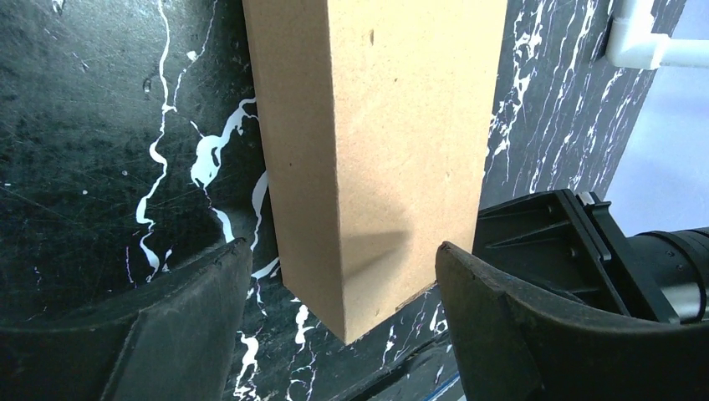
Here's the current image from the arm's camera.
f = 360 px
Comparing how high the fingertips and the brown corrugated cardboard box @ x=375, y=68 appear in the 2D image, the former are lower.
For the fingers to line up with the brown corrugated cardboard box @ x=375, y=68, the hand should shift 1.1cm to the right.
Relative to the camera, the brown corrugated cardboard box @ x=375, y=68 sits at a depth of 11.2cm.
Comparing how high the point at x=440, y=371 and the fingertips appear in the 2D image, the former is lower.
